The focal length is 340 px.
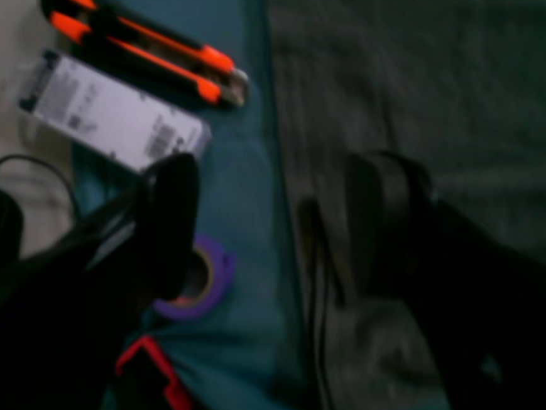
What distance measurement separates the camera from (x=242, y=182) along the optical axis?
224mm

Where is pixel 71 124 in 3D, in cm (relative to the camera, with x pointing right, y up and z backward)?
(-13.2, 5.3, -22.7)

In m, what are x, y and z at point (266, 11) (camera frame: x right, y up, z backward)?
(-0.004, 0.131, -0.231)

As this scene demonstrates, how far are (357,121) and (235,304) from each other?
0.455 ft

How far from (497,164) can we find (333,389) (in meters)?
0.16

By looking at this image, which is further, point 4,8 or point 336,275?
point 4,8

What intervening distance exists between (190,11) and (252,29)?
1.92 inches

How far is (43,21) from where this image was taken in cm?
26.8

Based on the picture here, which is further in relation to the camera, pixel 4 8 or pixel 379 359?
pixel 4 8

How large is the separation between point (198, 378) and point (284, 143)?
155 millimetres

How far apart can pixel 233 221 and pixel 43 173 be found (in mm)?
151

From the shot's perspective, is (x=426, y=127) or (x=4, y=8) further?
(x=4, y=8)

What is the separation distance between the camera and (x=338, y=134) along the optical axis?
21.4 centimetres

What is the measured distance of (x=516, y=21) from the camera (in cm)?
20.0

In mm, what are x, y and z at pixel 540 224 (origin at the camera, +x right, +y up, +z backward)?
(152, -11, -188)

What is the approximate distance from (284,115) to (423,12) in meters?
0.11

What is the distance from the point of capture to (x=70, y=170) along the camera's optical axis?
25.1 cm

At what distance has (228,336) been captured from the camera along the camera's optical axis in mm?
217

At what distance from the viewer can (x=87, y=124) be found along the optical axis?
225 mm

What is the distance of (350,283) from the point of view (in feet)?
0.66

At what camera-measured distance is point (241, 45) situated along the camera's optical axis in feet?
0.76
